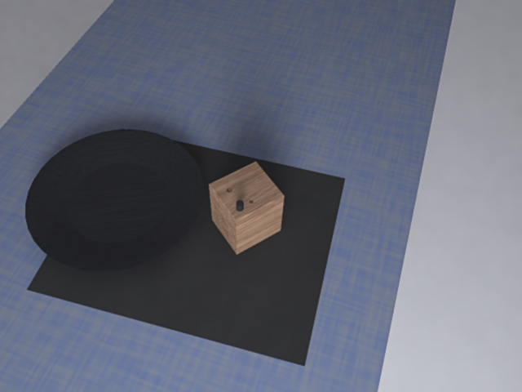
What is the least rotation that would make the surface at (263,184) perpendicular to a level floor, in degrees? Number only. 90
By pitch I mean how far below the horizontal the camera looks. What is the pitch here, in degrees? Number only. 54
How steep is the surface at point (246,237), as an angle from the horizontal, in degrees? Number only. 90
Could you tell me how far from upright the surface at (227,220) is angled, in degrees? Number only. 0
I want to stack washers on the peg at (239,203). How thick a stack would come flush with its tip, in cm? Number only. 1
